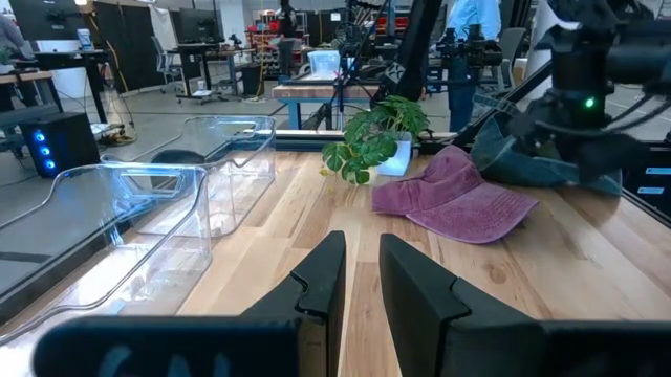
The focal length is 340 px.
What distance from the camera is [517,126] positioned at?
466 millimetres

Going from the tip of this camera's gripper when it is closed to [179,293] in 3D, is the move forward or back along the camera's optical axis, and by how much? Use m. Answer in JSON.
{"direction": "forward", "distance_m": 0.249}

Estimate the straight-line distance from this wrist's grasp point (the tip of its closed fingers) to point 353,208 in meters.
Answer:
0.416

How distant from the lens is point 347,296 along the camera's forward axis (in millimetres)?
347

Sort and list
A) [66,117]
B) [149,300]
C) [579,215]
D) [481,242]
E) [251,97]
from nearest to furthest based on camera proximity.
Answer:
[149,300] → [481,242] → [579,215] → [66,117] → [251,97]

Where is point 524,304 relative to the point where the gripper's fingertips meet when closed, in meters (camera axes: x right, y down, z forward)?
(0.174, 0.091, 0.222)

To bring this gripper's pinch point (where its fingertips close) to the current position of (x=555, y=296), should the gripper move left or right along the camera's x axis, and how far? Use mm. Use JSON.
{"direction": "right", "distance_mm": 209}

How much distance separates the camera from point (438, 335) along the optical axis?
6.2 cm

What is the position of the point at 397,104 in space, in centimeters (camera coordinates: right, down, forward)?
(10.4, -15.3, 59.1)

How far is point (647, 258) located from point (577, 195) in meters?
0.171

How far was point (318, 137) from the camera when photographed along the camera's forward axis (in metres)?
0.840

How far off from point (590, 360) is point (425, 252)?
391 mm

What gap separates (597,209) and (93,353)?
2.040 ft

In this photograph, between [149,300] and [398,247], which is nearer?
[398,247]

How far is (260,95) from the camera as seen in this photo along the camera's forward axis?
15.894 ft

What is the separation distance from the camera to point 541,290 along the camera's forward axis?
13.70 inches

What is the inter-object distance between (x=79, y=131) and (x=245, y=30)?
2.365m

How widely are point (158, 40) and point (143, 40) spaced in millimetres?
185

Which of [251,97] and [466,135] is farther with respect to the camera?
[251,97]

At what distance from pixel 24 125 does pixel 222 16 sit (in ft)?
8.585

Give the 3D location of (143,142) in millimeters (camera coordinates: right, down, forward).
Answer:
(-2060, -521, 3565)

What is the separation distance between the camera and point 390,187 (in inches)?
20.01

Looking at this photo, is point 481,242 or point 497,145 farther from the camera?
point 497,145

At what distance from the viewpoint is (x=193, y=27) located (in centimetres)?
443.3

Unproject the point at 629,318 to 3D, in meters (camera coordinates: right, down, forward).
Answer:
(0.269, 0.117, 0.310)

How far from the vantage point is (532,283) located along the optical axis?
35.8cm

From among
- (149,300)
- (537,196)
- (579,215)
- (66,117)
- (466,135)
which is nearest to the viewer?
(149,300)
